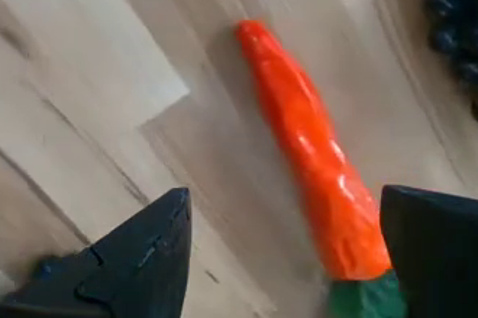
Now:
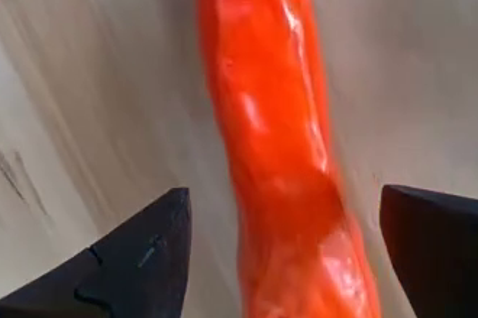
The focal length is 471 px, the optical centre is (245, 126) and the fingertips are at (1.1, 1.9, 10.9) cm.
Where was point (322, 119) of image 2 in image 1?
[335, 138]
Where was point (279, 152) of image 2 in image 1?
[321, 158]
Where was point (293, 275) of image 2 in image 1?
[345, 215]
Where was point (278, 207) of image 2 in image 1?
[330, 184]
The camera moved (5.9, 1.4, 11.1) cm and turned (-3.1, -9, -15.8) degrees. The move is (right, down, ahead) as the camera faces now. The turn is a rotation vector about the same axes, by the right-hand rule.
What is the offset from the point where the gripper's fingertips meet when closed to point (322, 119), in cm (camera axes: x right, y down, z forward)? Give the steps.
Match in image 1: (335, 138)
Lens distortion: small
Without the rotation = (335, 138) rotated by (3.1, 9, 15.8) degrees = (410, 148)
Disparity in x = 410 − 322 = 88 px
Pixels from centre = 410 − 245 = 165 px
Depth = (focal length × move right − pixels from centre × move ahead) ÷ disparity = (471 × 5.9 − 165 × 11.1) ÷ 88 = (2778.9 − 1831.5) ÷ 88 = 947.4 ÷ 88 = 10.8 cm
Right of the camera = (x − centre x) × depth ÷ focal length = (322 − 245) × 10.8 ÷ 471 = 1.8 cm
Down from the camera = (y − centre y) × depth ÷ focal length = (119 − 126) × 10.8 ÷ 471 = -0.2 cm
Offset = (right, down, depth) − fingertips = (1.8, -0.2, 10.8) − (1.1, 1.9, 10.9) = (0.7, -2.1, -0.1) cm
Would closing now pinch that exact spot? no
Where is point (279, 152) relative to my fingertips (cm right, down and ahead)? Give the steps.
Match in image 1: (321, 158)
Lens distortion: small
Without the rotation = (321, 158) rotated by (3.1, 9, 15.8) degrees = (390, 164)
Disparity in x = 390 − 279 = 111 px
Pixels from centre = 390 − 245 = 145 px
Depth = (focal length × move right − pixels from centre × move ahead) ÷ disparity = (471 × 5.9 − 145 × 11.1) ÷ 111 = (2778.9 − 1609.5) ÷ 111 = 1169.4 ÷ 111 = 10.5 cm
Right of the camera = (x − centre x) × depth ÷ focal length = (279 − 245) × 10.5 ÷ 471 = 0.8 cm
Down from the camera = (y − centre y) × depth ÷ focal length = (152 − 126) × 10.5 ÷ 471 = 0.6 cm
Offset = (right, down, depth) − fingertips = (0.8, 0.6, 10.5) − (1.1, 1.9, 10.9) = (-0.3, -1.3, -0.4) cm
Would closing now pinch that exact spot? maybe
